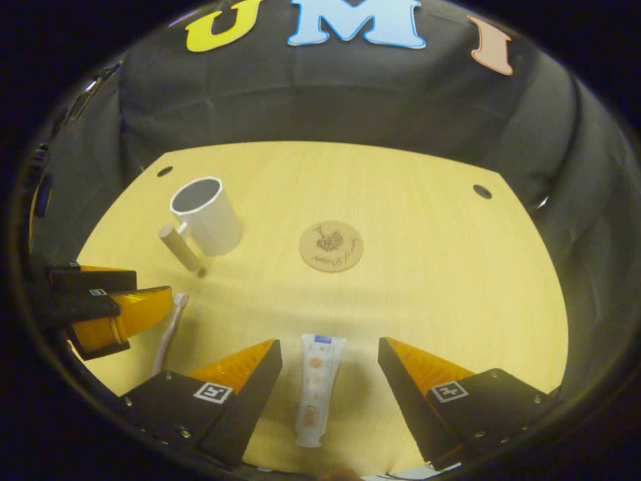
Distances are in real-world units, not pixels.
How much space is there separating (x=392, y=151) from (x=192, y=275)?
0.549 metres

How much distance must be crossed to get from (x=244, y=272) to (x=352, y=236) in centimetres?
16.4

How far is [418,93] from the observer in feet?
1.246

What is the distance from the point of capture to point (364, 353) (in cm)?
19.8

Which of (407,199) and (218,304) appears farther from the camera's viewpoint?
(407,199)

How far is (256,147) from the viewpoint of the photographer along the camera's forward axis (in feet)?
1.743

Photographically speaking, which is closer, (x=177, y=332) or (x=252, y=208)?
(x=177, y=332)

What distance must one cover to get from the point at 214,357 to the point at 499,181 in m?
0.772

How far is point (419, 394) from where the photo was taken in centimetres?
6.5

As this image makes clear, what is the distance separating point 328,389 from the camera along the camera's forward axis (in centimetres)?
15.4

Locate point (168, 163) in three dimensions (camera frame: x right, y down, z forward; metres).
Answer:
(-0.508, -0.292, 0.540)

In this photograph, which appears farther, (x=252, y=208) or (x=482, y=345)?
(x=252, y=208)

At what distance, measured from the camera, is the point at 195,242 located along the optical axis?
0.256 metres

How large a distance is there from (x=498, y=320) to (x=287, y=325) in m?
0.284

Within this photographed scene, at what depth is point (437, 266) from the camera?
269mm

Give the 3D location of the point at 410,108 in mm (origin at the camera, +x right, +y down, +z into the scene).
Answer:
(226, -392, 423)

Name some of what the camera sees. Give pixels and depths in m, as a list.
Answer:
- round wooden coaster (330, 246): 0.295 m
- white toothpaste tube (316, 387): 0.153 m
- cup (207, 214): 0.222 m
- toothbrush (168, 331): 0.202 m

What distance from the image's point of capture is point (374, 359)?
0.631ft
